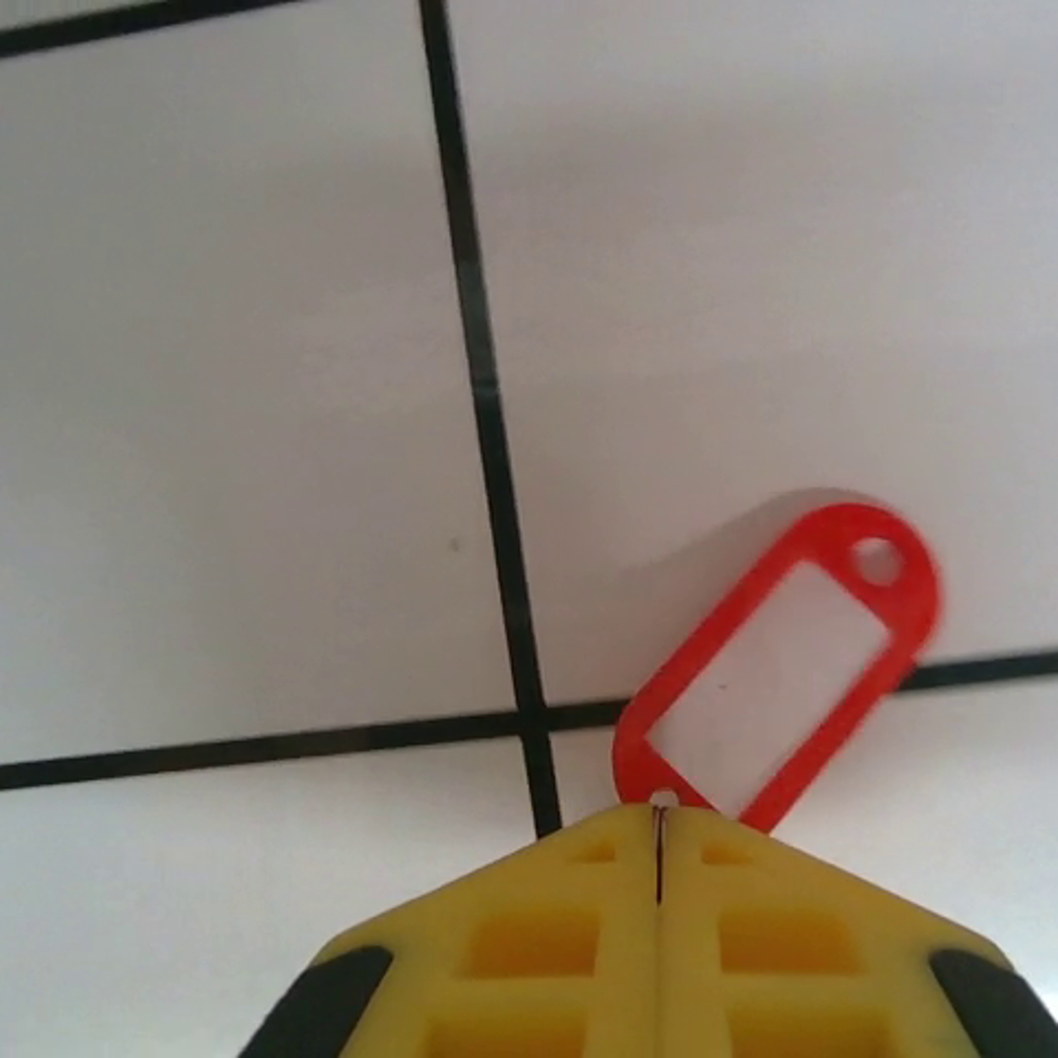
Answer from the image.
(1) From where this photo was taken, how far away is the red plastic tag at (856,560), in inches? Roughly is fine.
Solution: Approximately 4 inches.
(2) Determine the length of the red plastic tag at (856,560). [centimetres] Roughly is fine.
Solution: Approximately 5 centimetres.
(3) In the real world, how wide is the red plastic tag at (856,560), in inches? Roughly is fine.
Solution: Approximately 1 inch.
